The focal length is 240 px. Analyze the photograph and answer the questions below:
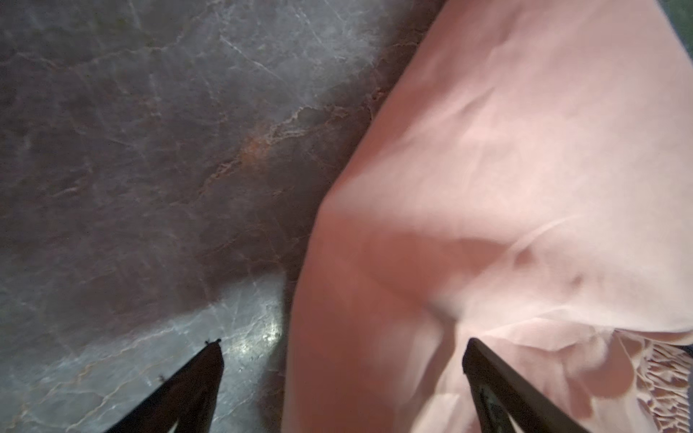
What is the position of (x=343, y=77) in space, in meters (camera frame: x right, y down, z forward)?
(0.000, -0.064, 0.122)

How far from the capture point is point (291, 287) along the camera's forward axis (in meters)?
0.129

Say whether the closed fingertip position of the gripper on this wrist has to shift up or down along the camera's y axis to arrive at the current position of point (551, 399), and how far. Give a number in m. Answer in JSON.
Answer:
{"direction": "down", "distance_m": 0.042}

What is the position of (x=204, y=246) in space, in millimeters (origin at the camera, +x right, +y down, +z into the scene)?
(-65, 14, 114)

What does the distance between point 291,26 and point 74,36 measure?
0.083 m

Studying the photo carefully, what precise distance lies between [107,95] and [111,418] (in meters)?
0.135

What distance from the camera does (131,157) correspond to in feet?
0.334

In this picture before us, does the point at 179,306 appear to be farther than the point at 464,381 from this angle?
No

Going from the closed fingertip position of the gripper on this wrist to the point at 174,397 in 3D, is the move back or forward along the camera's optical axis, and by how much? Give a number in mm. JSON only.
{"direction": "back", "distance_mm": 25}

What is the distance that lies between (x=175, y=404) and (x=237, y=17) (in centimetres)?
13.6

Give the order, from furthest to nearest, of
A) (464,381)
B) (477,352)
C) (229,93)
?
(464,381)
(229,93)
(477,352)

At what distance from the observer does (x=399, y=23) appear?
0.125 meters

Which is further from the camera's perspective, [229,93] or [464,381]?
[464,381]

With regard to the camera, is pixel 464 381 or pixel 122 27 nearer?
pixel 122 27

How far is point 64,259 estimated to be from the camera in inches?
3.94

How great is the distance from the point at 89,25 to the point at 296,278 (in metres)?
0.127

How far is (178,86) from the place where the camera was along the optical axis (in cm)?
10.3

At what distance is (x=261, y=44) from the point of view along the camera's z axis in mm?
110

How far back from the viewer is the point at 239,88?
0.110 meters

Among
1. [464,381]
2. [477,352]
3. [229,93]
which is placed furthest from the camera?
[464,381]

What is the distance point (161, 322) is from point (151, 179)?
62 millimetres

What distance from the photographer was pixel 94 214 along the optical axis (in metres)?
0.101

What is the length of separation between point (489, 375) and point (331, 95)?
125mm

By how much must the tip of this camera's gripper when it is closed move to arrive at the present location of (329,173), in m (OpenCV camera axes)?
(-0.007, -0.071, 0.032)

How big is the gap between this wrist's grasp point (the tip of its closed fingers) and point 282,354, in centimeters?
5.4

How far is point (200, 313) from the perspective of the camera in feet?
0.386

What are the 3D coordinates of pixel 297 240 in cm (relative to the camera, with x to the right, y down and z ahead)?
(-2.4, 1.2, 12.6)
